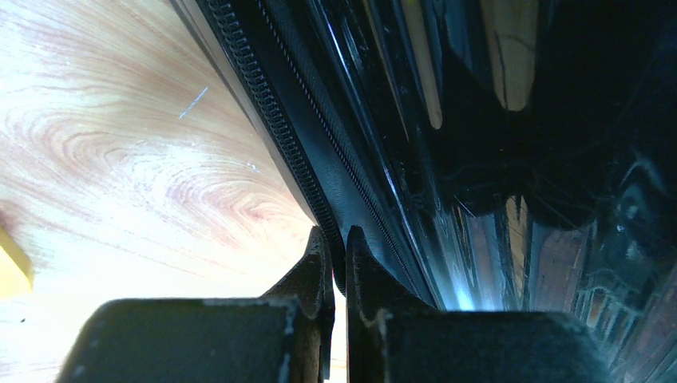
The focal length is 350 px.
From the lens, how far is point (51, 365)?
0.647 ft

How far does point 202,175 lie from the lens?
20.5 cm

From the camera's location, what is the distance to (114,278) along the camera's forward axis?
0.198m

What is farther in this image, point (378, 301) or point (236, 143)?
point (236, 143)

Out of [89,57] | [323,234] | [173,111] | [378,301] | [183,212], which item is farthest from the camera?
[183,212]

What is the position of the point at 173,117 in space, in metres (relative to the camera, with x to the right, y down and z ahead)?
(-0.091, -0.041, 0.183)

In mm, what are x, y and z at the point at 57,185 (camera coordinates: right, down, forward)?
(-139, -5, 165)

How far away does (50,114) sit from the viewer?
0.153m

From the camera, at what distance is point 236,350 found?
0.103 ft

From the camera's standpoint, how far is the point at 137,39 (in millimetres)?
160

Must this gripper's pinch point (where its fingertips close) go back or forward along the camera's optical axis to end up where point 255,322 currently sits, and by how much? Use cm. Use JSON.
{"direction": "back", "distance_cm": 11.6}

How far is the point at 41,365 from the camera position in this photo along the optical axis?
19.4 centimetres

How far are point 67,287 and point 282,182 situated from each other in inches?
5.29

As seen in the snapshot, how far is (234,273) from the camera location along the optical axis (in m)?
0.246

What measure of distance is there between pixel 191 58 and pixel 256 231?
119mm

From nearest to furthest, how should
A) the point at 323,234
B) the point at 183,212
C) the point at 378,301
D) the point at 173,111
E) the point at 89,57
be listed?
the point at 378,301, the point at 323,234, the point at 89,57, the point at 173,111, the point at 183,212

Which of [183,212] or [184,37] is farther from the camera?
[183,212]

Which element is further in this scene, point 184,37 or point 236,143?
point 236,143

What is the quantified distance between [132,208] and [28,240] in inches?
1.81

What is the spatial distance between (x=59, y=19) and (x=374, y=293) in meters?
0.170

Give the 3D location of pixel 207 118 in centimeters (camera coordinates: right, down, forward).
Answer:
(-7.7, -4.3, 19.3)

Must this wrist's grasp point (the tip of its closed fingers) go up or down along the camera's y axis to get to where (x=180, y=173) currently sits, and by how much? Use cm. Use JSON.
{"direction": "up", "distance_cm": 3.0}

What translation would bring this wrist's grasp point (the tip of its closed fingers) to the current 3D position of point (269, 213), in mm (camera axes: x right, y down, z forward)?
(-52, -5, 94)

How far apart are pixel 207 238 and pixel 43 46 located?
126 mm

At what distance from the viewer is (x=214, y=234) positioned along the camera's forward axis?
22.5 centimetres

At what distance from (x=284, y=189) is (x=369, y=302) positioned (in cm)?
17.8

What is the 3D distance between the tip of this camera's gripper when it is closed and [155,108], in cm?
11.8
